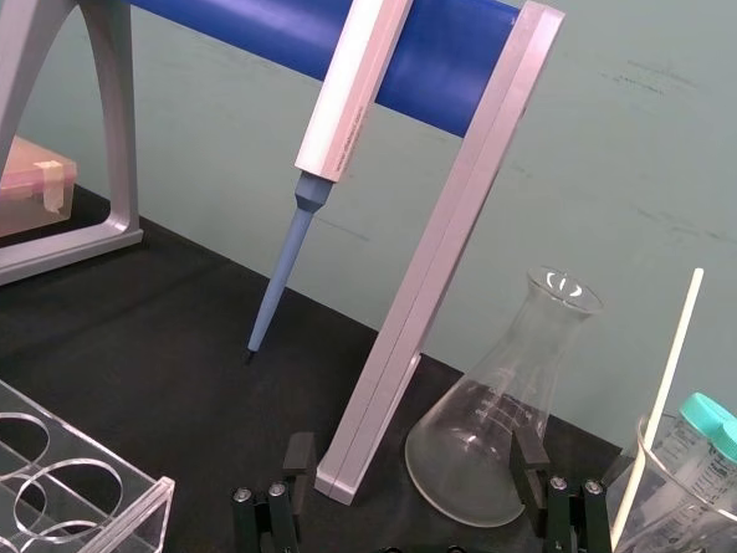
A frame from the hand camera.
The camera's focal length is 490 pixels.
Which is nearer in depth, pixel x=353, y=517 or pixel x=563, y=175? Pixel x=353, y=517.
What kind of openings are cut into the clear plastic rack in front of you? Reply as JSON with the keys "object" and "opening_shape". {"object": "clear plastic rack", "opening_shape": "round"}
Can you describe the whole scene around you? You are looking at a black benchtop against a pale grey-green wall, with a white and blue pipette hanging on a grey stand that has a blue crossbar. An empty-looking glass conical flask stands to the right of the stand, next to a clear beaker holding teal-capped tubes and a thin white stick. A clear rack with round holes is at the lower left, a pinkish box sits behind the stand on the left, and black gripper fingers show at the bottom.
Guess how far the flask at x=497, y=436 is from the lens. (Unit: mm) 262 millimetres.
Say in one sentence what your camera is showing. A black lab bench with a pipette hanging from a stand, a clear conical flask, a clear plastic rack and a beaker holding capped tubes and a white stick.
